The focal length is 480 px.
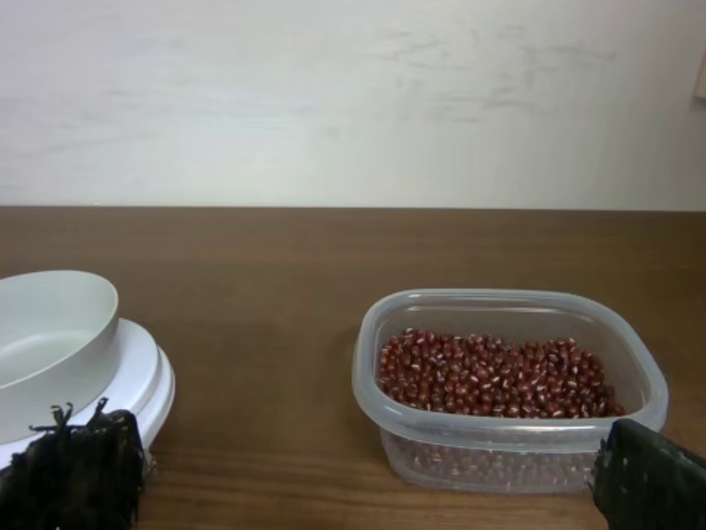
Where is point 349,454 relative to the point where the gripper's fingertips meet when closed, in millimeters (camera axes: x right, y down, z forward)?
(-7, 82, 201)

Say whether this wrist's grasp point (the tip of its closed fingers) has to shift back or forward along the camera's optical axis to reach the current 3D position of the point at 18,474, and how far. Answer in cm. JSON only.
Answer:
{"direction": "back", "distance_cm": 2.6}

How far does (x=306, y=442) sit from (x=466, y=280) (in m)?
0.24

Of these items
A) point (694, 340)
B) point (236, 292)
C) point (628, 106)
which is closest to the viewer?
point (694, 340)

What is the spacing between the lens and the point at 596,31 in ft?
1.67

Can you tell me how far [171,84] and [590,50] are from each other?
48.8 centimetres

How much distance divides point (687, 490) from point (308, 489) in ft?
0.79

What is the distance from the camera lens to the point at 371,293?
17.82 inches

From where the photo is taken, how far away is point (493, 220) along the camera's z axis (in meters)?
0.58

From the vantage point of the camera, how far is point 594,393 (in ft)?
0.89

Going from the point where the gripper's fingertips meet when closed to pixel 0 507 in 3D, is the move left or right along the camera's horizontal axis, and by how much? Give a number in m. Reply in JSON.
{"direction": "left", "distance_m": 0.050}

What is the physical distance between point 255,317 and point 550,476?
27.2 cm

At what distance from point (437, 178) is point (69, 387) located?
0.47 meters

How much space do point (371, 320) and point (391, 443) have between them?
73 millimetres

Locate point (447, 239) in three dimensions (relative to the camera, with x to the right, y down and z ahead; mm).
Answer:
(110, -30, 545)

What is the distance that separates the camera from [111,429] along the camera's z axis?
0.09 m

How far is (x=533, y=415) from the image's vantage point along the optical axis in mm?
259

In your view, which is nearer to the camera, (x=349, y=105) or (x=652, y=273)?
(x=652, y=273)

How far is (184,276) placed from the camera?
0.49 meters

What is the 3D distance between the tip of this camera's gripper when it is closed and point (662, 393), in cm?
20.4

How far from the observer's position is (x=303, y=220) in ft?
1.97

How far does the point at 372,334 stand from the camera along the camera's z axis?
0.933 ft

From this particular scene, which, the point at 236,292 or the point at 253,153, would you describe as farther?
the point at 253,153

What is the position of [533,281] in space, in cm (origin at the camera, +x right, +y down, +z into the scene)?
(17.7, 1.7, 46.1)

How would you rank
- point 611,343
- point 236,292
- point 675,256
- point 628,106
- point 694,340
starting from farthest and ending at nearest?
1. point 628,106
2. point 675,256
3. point 236,292
4. point 694,340
5. point 611,343

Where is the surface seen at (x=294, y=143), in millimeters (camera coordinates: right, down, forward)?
(-72, -151, 600)
